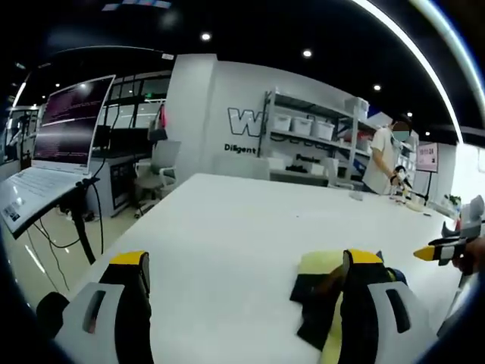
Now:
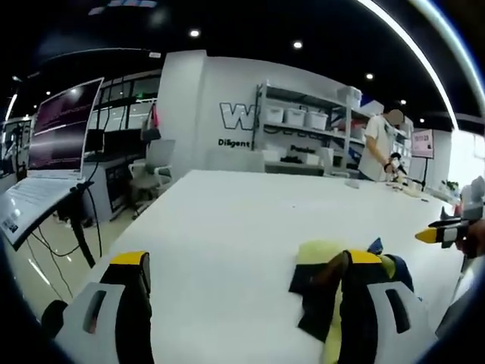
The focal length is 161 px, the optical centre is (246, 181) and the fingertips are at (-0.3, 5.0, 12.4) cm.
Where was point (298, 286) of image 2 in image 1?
[299, 294]
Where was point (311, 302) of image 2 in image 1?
[310, 311]
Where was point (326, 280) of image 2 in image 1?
[327, 290]
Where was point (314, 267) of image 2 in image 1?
[316, 277]
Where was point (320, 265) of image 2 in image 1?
[321, 276]
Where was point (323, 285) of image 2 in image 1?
[324, 295]
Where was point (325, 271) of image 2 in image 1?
[326, 282]
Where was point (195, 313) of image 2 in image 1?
[195, 315]
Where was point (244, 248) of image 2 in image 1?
[247, 254]
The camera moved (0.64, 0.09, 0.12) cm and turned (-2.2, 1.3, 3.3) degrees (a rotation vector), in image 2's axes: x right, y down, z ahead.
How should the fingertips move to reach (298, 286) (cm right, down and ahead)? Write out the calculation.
Match in image 1: (299, 294)
Lens distortion: too large to triangulate
Depth ≈ 19.7 cm
Right of the camera ≈ 7.8 cm
Down from the camera ≈ 15.8 cm
From the fingertips = (right, down, depth) - fingertips = (7.8, 15.8, 19.7) - (-0.3, 5.0, 12.4) = (8.1, 10.8, 7.3) cm
Between the fingers? no
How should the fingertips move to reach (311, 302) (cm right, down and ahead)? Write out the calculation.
Match in image 1: (310, 311)
Lens distortion: too large to triangulate
Depth ≈ 16.8 cm
Right of the camera ≈ 9.2 cm
Down from the camera ≈ 17.1 cm
From the fingertips = (right, down, depth) - fingertips = (9.2, 17.1, 16.8) - (-0.3, 5.0, 12.4) = (9.5, 12.1, 4.4) cm
Between the fingers? no
